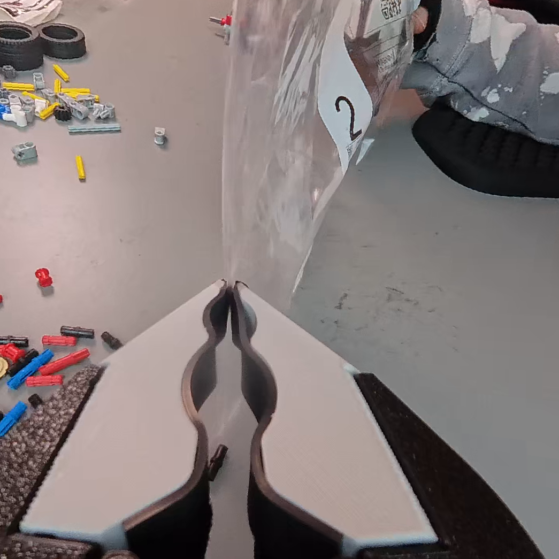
Which one's further back, point x=17, y=544 or point x=254, y=305?
(1) point x=254, y=305
(2) point x=17, y=544
1
Check whether the distance from the camera to point x=296, y=240 exceeds 20 in.
(1) No
(2) Yes
1
How much distance separates the camera from point x=152, y=373?
(1) 1.8 in
(2) 5.0 in
(3) 3.6 in
(4) 2.5 in
3
Camera distance of point x=118, y=464?
(1) 2.7 in
(2) 1.4 in
(3) 0.7 in
(4) 0.4 in
1
For this image, determine the depth of point x=380, y=37.
(1) 5.4 in
(2) 8.9 in
2
Work out how far point x=422, y=215 is from the camera's viewpoint.
(1) 27.1 in
(2) 14.5 in
(3) 51.0 in
(4) 95.8 in
2
